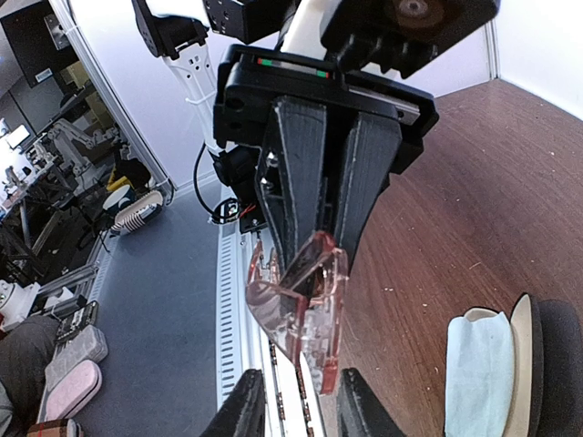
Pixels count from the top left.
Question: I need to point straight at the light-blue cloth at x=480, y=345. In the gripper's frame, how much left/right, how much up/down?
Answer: right 7.5 inches, then down 5.6 inches

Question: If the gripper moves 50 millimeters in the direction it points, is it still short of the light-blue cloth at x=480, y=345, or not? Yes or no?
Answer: yes

